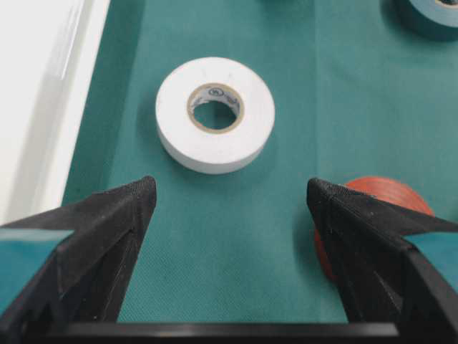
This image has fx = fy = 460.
The breadth of the white roll at 209,150 is about 73 mm.
The distance between the lens and the blue roll at 433,18 is 330 mm.
The distance from the camera to the white roll at 209,150 is 273 mm.
